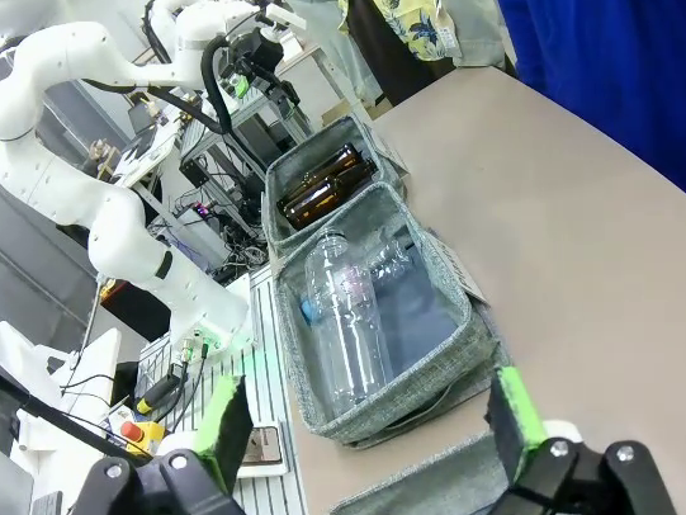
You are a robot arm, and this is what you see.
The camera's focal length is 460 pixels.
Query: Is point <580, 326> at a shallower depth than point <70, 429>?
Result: Yep.
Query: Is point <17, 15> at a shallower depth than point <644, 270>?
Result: Nope.
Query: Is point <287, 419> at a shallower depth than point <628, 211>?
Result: Nope.
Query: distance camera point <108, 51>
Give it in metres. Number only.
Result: 0.712
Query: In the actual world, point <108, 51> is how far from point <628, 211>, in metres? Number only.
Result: 0.884
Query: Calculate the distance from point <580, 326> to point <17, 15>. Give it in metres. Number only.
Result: 5.336
